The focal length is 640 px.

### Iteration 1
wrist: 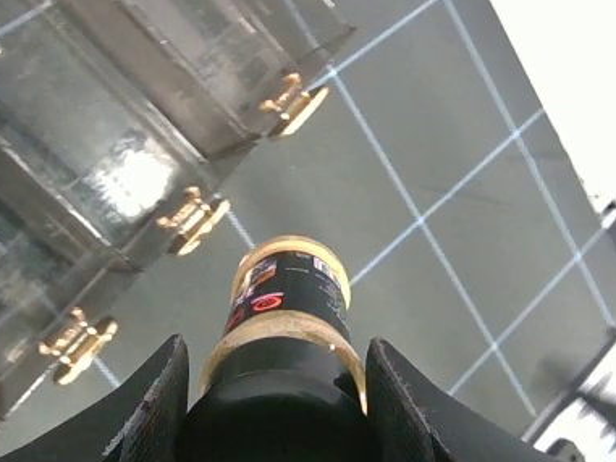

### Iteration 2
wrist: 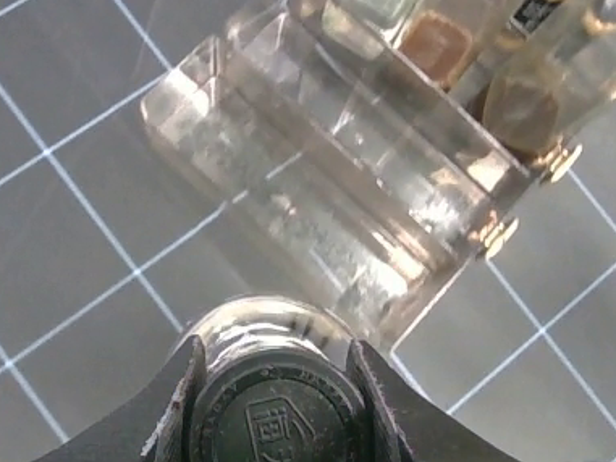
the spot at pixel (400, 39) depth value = 0.470 meters
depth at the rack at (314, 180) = 0.477 meters
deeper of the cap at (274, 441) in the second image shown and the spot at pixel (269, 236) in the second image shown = the spot at pixel (269, 236) in the second image shown
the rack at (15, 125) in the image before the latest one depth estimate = 0.303 meters
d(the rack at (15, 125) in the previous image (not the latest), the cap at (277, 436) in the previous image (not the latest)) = 0.249 meters
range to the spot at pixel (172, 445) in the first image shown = 0.117 meters
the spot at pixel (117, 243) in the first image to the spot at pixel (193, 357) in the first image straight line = 0.075 meters
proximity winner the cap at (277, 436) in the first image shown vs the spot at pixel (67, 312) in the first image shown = the cap at (277, 436) in the first image shown
